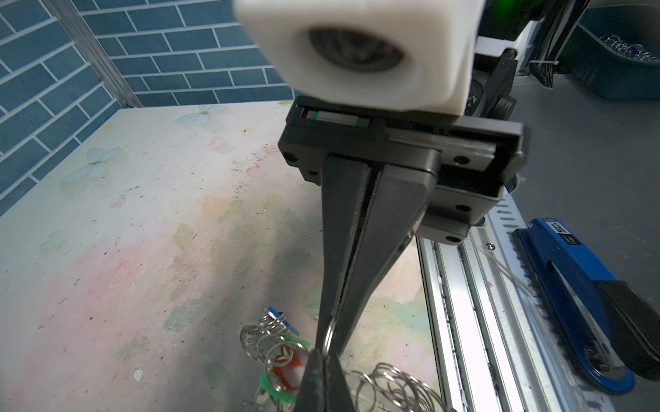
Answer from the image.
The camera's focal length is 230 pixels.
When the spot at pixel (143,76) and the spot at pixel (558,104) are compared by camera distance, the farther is the spot at pixel (143,76).
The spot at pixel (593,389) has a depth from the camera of 0.202 m.
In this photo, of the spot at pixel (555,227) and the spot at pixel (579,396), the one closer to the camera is the spot at pixel (579,396).
